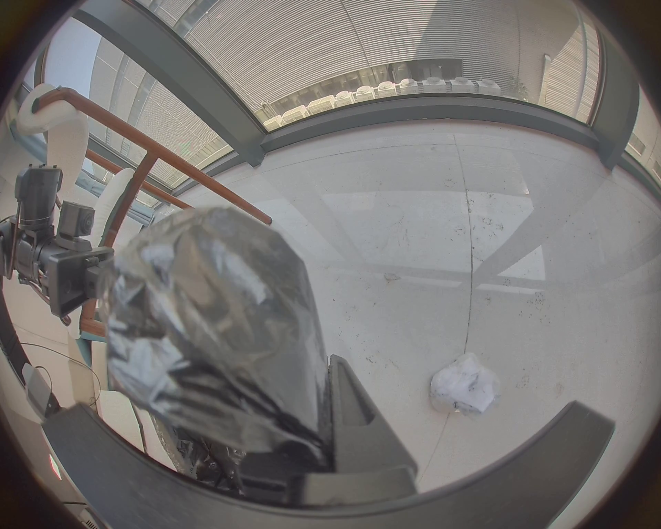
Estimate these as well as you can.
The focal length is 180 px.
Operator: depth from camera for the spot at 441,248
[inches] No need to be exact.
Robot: Roughly 13 inches from the viewpoint.
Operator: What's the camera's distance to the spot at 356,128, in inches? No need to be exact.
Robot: Depth: 21 inches.
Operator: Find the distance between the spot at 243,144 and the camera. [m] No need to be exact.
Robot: Its depth is about 0.62 meters.
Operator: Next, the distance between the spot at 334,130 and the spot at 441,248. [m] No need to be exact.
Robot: My estimate is 0.57 meters.
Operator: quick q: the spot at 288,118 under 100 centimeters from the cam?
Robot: Yes.
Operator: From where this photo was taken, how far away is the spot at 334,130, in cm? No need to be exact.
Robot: 57 centimeters, roughly.
